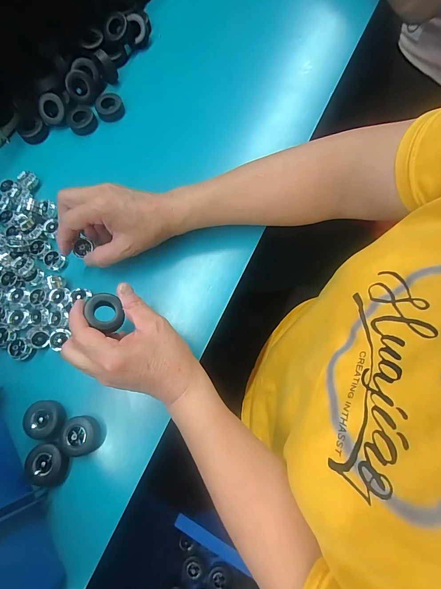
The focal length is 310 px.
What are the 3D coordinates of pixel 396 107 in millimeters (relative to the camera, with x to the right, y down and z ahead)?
(380, -400, 688)

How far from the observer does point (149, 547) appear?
0.45 metres

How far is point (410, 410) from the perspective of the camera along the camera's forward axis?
16.5 cm

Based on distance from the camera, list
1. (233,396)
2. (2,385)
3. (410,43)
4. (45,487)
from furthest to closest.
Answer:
(410,43), (233,396), (2,385), (45,487)

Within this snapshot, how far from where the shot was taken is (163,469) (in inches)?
18.56

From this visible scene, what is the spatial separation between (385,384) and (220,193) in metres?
0.24

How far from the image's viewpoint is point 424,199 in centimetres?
26.0

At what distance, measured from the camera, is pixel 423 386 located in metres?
0.17

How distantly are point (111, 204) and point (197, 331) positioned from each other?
16.0cm

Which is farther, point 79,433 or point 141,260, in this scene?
point 141,260

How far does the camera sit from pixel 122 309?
29.6cm

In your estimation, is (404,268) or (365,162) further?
(365,162)

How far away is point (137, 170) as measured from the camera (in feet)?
2.42

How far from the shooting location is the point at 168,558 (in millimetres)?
460

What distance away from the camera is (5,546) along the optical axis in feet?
0.78

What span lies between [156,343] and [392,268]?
19.7 cm

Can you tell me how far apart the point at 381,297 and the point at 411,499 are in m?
0.12

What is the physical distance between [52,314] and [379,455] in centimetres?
33.8

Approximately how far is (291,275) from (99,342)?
36.9 cm

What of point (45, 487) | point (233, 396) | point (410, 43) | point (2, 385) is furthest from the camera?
point (410, 43)

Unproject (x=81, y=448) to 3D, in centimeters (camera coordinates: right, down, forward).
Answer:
(-13.9, 15.4, 30.2)

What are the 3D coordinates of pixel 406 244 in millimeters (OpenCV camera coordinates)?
(135, -36, 228)

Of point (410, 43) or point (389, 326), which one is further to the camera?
point (410, 43)
